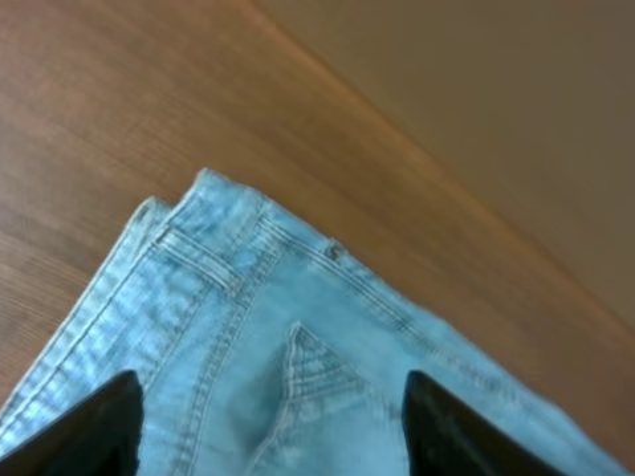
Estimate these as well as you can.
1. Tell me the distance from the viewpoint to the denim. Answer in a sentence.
The distance from the camera to the denim comes out to 0.28 metres.
